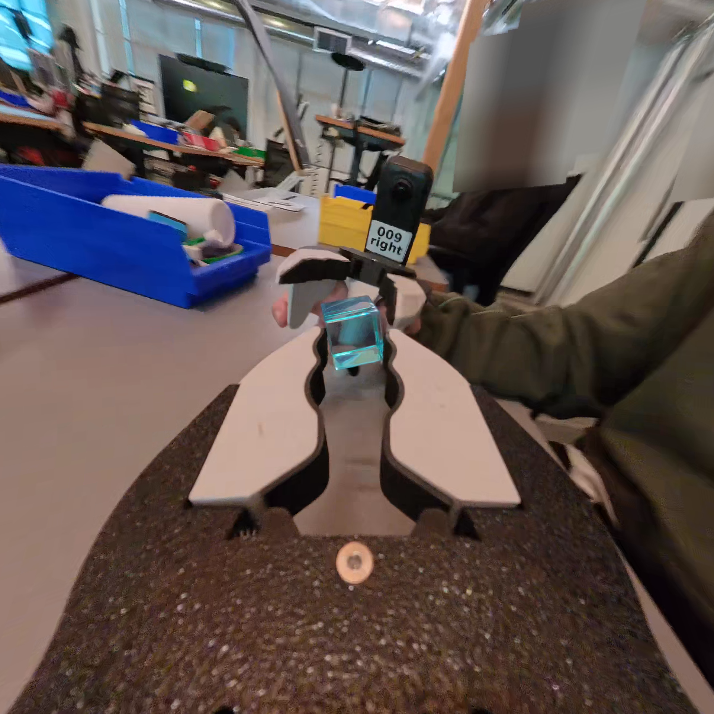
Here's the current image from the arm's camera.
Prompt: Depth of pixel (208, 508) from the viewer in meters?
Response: 0.061 m.

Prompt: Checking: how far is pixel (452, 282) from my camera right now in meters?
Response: 1.066 m.

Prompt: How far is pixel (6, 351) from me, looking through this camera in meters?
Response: 0.257 m.

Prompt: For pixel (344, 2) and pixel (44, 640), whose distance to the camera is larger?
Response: Pixel (344, 2).

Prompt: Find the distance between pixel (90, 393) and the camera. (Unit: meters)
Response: 0.239 m.

